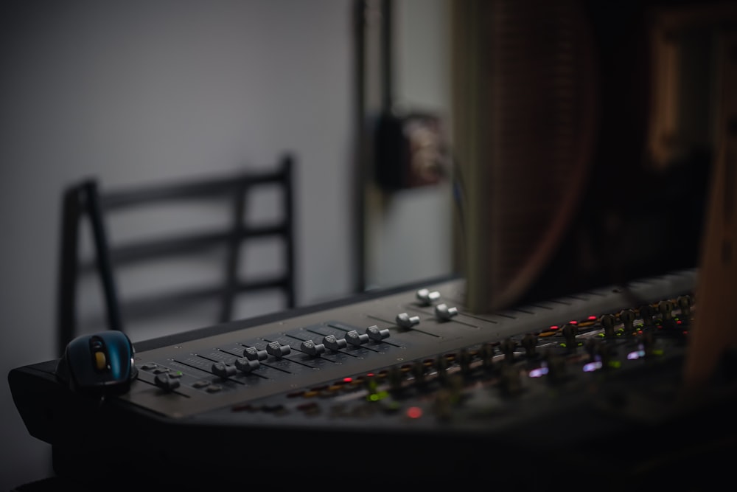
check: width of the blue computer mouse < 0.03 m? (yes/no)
No
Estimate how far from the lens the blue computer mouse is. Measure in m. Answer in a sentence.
From where the picture was taken, the blue computer mouse is about 1.34 m away.
